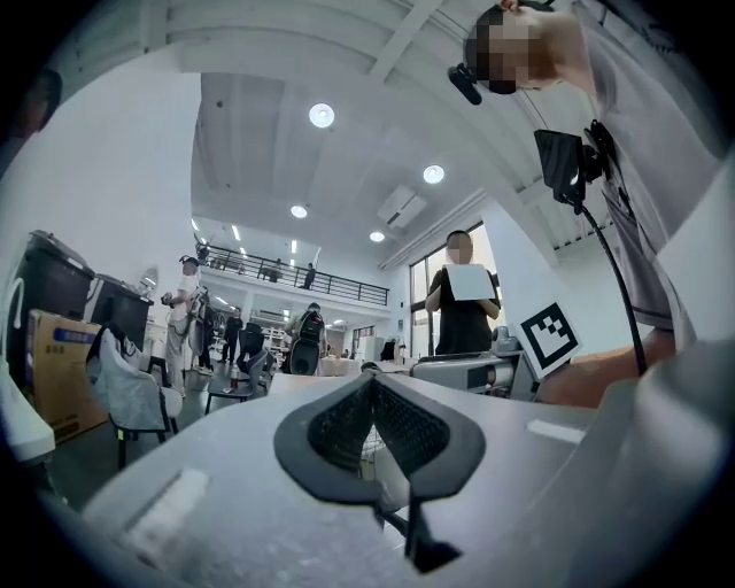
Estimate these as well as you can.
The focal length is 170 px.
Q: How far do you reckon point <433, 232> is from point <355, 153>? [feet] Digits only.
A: 11.1
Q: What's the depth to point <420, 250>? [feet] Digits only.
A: 20.8
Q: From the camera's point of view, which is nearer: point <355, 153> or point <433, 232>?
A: point <355, 153>
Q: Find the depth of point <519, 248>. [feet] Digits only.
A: 9.8
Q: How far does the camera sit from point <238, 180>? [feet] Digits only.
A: 15.1
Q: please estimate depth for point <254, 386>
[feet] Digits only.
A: 4.0
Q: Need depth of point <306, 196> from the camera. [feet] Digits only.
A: 17.9
